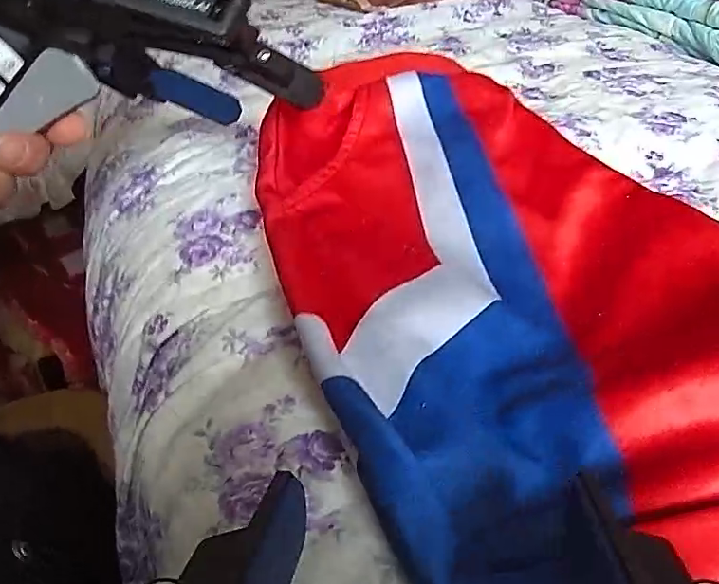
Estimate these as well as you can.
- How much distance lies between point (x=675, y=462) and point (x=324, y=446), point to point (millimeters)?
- About 100 mm, straight-line.
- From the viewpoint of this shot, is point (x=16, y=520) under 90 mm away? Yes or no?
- no
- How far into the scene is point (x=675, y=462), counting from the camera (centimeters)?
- Around 12.1 cm.
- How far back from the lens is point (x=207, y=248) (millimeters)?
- Roughly 261 mm.
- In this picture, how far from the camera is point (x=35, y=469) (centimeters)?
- It's roughly 26.0 cm from the lens.
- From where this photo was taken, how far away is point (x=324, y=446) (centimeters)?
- The depth is 17.2 cm.
